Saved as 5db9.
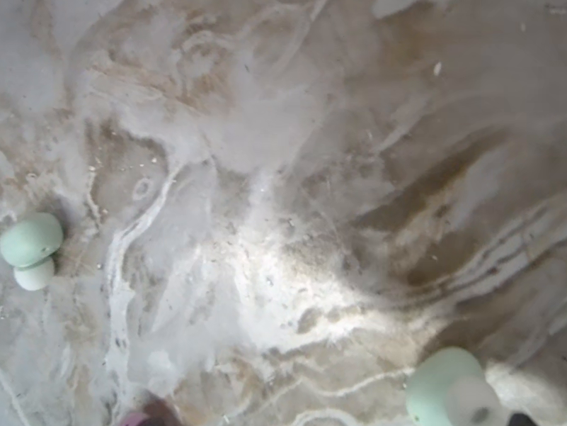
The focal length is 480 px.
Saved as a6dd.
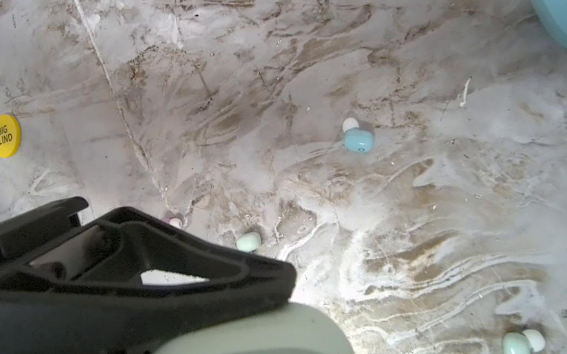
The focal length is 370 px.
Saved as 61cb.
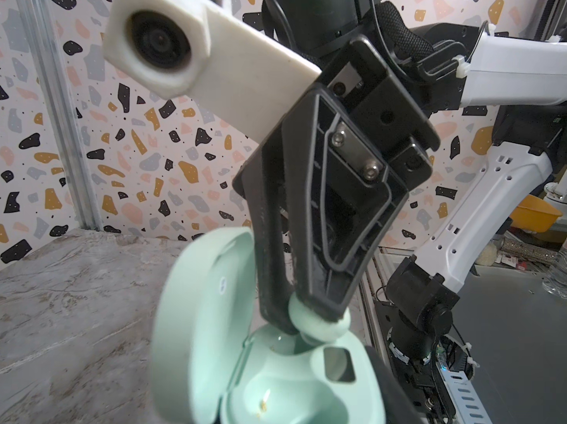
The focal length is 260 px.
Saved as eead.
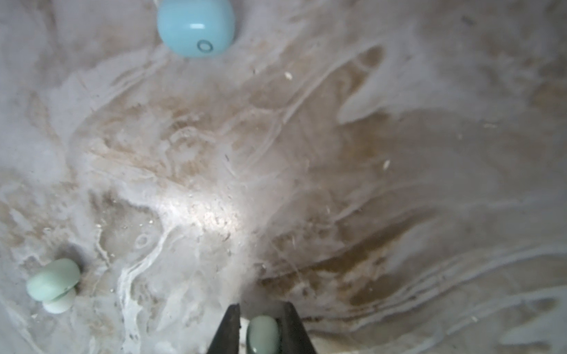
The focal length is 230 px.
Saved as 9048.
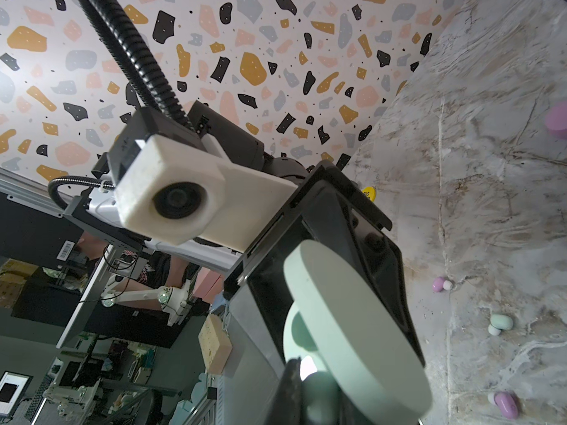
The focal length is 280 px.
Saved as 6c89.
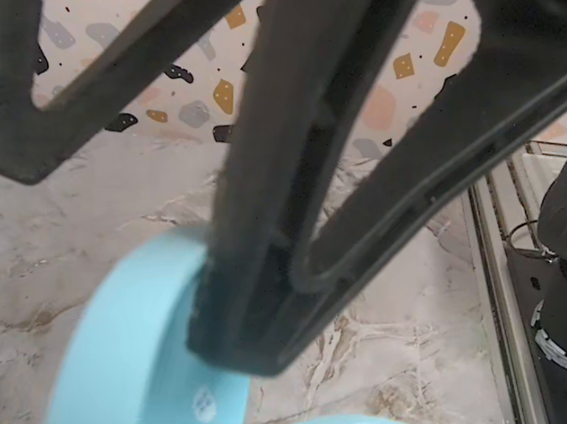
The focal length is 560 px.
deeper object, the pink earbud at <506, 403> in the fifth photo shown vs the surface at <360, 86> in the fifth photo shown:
the surface at <360, 86> in the fifth photo shown
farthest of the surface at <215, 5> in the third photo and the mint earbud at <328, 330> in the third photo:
the surface at <215, 5> in the third photo
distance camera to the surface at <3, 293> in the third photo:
497 millimetres
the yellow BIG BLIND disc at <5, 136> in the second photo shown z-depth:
418 millimetres
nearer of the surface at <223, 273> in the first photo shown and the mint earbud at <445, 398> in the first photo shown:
the mint earbud at <445, 398> in the first photo shown
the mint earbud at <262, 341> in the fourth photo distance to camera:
85 millimetres
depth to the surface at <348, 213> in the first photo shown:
128 millimetres
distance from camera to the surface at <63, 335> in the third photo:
425 millimetres
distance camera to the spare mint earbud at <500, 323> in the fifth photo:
277 millimetres
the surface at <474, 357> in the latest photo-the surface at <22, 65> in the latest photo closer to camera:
the surface at <22, 65> in the latest photo
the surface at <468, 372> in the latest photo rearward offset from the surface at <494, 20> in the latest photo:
315 millimetres
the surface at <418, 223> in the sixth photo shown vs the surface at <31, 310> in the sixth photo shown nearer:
the surface at <418, 223> in the sixth photo shown
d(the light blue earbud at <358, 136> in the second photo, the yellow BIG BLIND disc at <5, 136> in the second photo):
418 millimetres
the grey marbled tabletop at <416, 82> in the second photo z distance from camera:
275 millimetres
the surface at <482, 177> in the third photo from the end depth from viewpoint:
75 millimetres
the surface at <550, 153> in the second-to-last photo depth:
308 millimetres
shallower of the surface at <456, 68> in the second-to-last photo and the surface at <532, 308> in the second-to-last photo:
the surface at <532, 308> in the second-to-last photo
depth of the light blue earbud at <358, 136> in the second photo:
277 millimetres
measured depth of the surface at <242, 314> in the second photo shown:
93 millimetres
